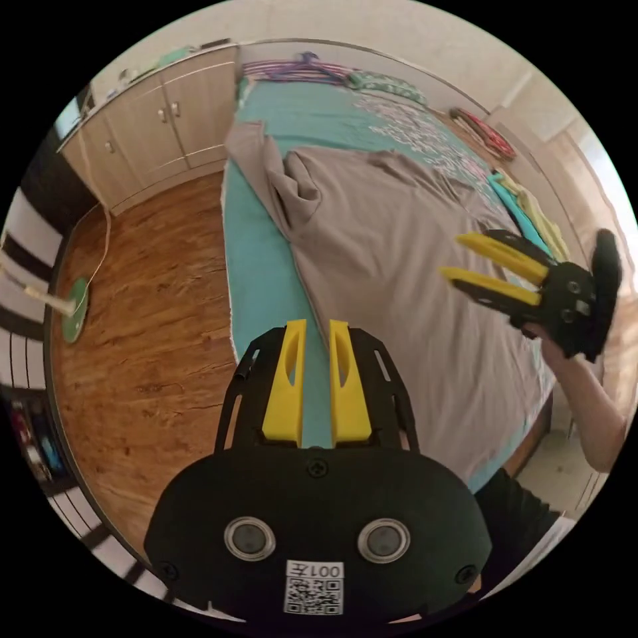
1. How far away does the spot at pixel column 336, row 293 sit from the point where this was shot, in cm? Reply in plain English.
About 24.3 centimetres from the camera.
2. Can you tell how far the spot at pixel column 344, row 214 is from the camera, in cm? Reply in plain English.
27.3 centimetres.
3. What depth would a depth sensor at the camera report for the spot at pixel column 194, row 290, in cm? Reply in plain English.
About 74.1 centimetres.
4. Next, the distance between the spot at pixel column 336, row 293 and the spot at pixel column 365, row 214. In cm, please. Reply in plain English.
About 15.6 centimetres, straight-line.
5. whats closer to the camera the spot at pixel column 365, row 214 or the spot at pixel column 177, row 328
Reply in plain English.
That would be the spot at pixel column 365, row 214.
6. Pick the nearer of the spot at pixel column 424, row 291 and the spot at pixel column 221, row 285. Reply in plain English.
Closer: the spot at pixel column 424, row 291
